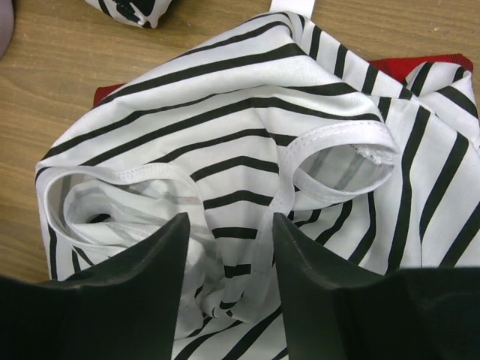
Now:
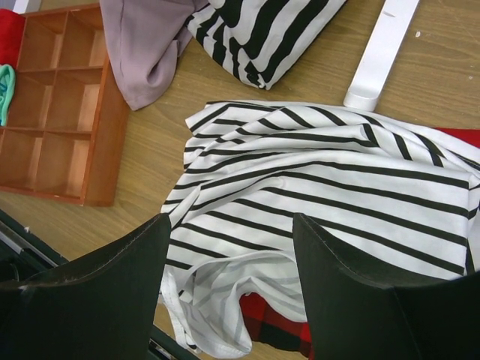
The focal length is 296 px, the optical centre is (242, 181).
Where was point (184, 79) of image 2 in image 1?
[33, 25]
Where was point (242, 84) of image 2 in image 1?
[120, 24]
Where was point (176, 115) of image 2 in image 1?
[34, 83]
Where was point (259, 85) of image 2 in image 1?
[138, 21]
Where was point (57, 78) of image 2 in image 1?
out of view
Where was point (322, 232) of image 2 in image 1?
on the gripper
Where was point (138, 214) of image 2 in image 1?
[15, 232]
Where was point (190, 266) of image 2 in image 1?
hidden
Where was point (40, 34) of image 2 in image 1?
out of view
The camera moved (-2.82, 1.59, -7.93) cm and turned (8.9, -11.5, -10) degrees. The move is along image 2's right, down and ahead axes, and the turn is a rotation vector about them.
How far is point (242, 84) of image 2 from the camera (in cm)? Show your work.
Same point in image 1: (120, 24)
Lens distortion: small
With the camera's turn undone = (120, 24) rotated by (-8.9, 11.5, 10) degrees = (212, 73)
Disparity in x = 212 − 242 = -30 px
Pixels from centre = 212 − 242 = -30 px
Depth = (focal length × move right − pixels from centre × move ahead) / disparity = (296 × (-2.82) − (-30) × (-7.93)) / (-30) = (-834.72 − 237.9) / (-30) = -1072.62 / (-30) = 35.8 cm
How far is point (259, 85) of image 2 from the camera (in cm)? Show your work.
Same point in image 1: (138, 21)
Lens distortion: small
With the camera's turn undone = (138, 21) rotated by (-8.9, 11.5, 10) degrees = (228, 72)
Disparity in x = 228 − 259 = -31 px
Pixels from centre = 228 − 242 = -14 px
Depth = (focal length × move right − pixels from centre × move ahead) / disparity = (296 × (-2.82) − (-14) × (-7.93)) / (-31) = (-834.72 − 111.02) / (-31) = -945.74 / (-31) = 30.5 cm
